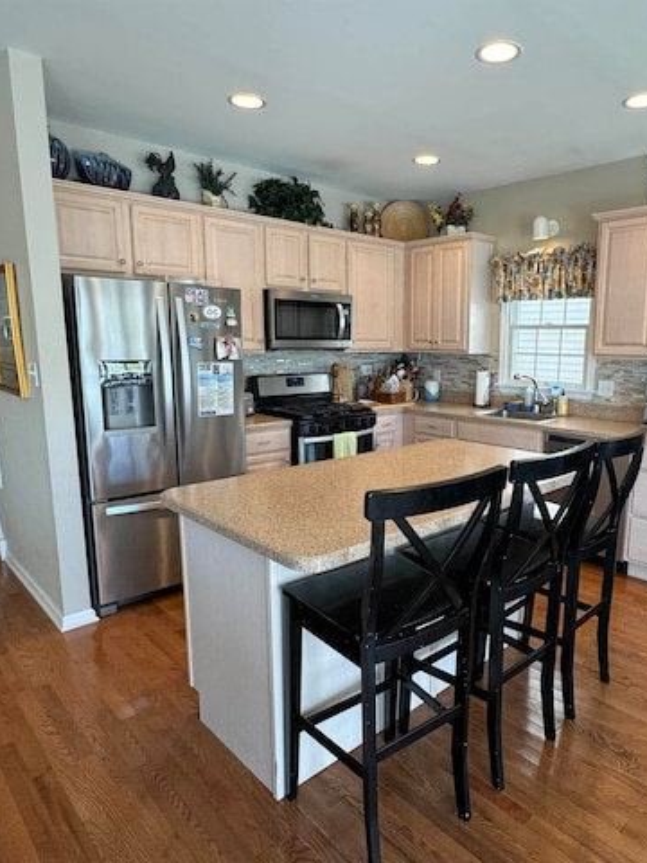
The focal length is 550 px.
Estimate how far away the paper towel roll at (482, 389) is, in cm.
462.5
